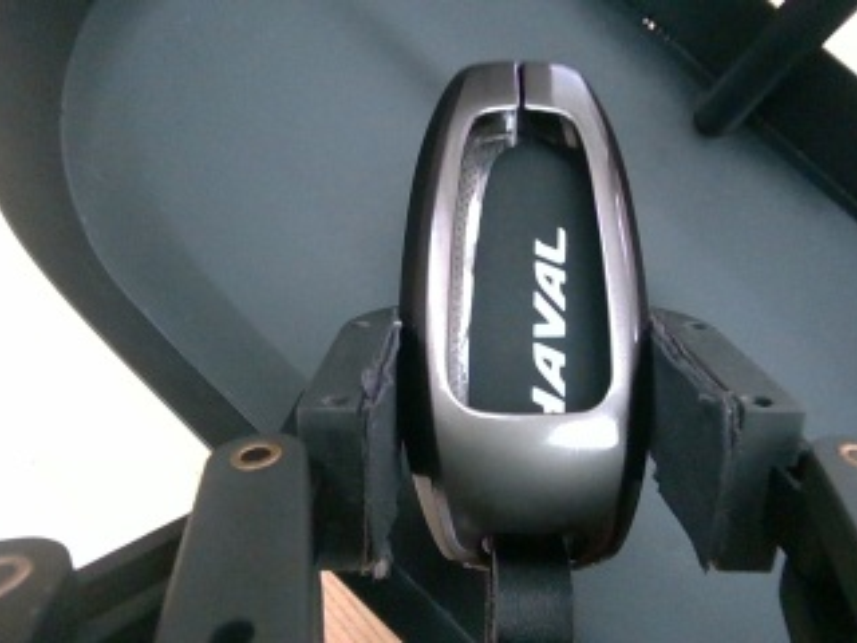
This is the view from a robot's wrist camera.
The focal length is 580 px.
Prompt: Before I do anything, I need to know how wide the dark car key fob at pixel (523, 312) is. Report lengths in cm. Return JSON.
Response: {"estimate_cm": 3.8}

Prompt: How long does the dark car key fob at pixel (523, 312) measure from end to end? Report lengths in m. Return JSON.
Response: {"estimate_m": 0.075}

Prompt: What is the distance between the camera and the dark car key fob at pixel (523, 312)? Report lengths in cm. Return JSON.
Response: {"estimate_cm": 8.9}

